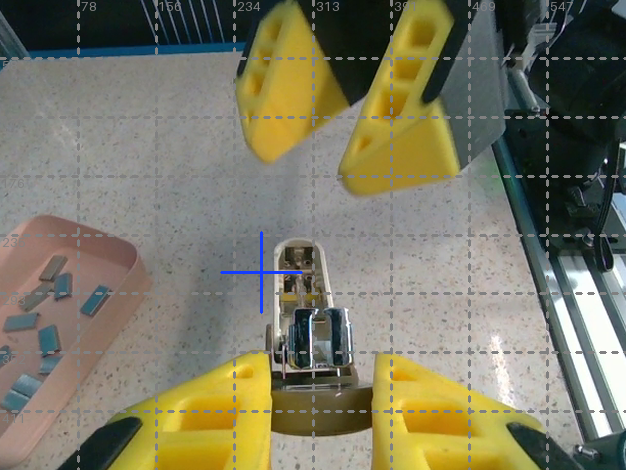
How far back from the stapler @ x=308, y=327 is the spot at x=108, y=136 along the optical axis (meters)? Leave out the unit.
0.406
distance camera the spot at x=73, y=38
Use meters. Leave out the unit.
0.654
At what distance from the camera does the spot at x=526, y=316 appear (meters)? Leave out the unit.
0.315
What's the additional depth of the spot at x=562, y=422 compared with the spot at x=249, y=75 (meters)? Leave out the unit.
0.098
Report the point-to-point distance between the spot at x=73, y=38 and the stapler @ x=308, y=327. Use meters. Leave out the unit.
0.772
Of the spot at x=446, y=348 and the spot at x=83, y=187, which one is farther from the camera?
spot at x=83, y=187
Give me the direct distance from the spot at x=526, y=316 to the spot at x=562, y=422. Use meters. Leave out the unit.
0.078
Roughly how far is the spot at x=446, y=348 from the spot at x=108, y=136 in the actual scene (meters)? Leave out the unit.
0.457
